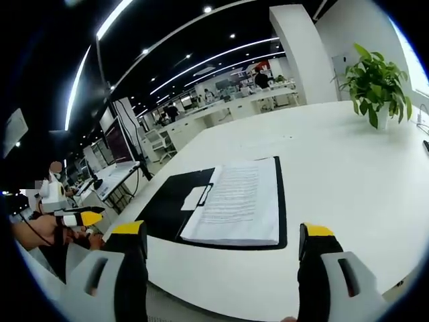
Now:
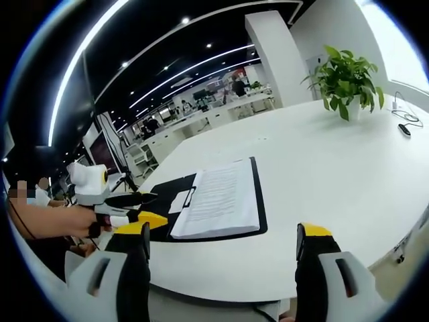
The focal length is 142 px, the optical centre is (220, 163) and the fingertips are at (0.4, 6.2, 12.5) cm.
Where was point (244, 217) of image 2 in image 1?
[264, 227]
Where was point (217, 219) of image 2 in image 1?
[233, 226]
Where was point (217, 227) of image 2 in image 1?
[233, 236]
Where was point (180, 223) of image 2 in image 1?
[192, 223]
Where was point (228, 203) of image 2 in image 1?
[247, 208]
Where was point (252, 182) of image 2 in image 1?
[275, 186]
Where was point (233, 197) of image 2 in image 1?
[253, 202]
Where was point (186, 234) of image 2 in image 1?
[197, 238]
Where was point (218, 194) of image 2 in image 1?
[236, 196]
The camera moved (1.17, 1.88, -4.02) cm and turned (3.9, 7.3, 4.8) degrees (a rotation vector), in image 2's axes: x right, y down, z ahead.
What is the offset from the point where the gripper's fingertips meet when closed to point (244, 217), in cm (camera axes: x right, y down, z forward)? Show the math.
Match in image 1: (264, 227)
Lens distortion: too large to triangulate
Depth by eye ≈ 27.9 cm
Right of the camera ≈ 5.2 cm
Down from the camera ≈ 11.2 cm
From the fingertips = (right, down, depth) − fingertips = (5.2, 11.2, 27.9) − (0.4, 6.2, 12.5) = (4.8, 5.0, 15.4) cm
Between the fingers? no
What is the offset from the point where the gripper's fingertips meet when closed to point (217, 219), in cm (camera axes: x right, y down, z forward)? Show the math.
Match in image 1: (233, 226)
Lens distortion: small
Without the rotation = (233, 226) rotated by (-3.9, -7.3, -4.8) degrees = (221, 237)
Parallax in y = 237 − 219 = 18 px
Pixels from centre = 237 − 163 = 74 px
Depth = (focal length × move down − pixels from centre × move ahead) / parallax = (142 × 1.88 − 74 × (-4.02)) / 18 = (266.96 − (-297.48)) / 18 = 564.44 / 18 = 31.4 cm
Right of the camera ≈ -0.6 cm
Down from the camera ≈ 13.1 cm
From the fingertips = (right, down, depth) − fingertips = (-0.6, 13.1, 31.4) − (0.4, 6.2, 12.5) = (-1.0, 6.9, 18.9) cm
Between the fingers? no
